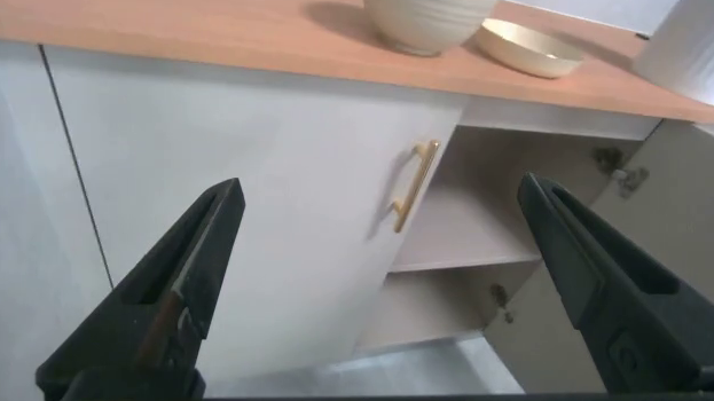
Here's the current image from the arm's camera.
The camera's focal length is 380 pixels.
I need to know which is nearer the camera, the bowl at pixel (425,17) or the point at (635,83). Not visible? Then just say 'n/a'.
The bowl at pixel (425,17).

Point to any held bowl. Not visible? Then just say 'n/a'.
n/a

